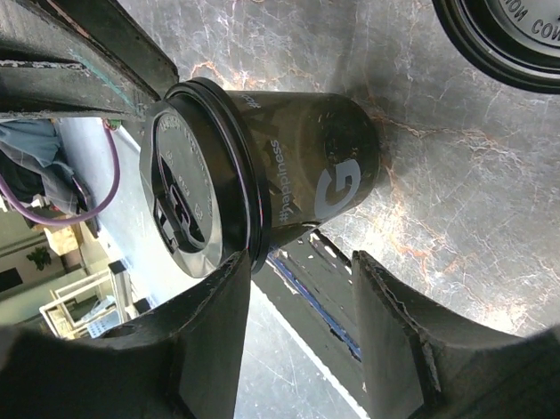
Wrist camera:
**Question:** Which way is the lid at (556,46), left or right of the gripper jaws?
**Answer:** Right

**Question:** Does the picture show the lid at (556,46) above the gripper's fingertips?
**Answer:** Yes

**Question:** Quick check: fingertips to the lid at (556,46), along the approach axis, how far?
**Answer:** 3.4 cm

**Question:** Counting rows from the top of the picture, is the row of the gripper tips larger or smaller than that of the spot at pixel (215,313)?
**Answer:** Smaller

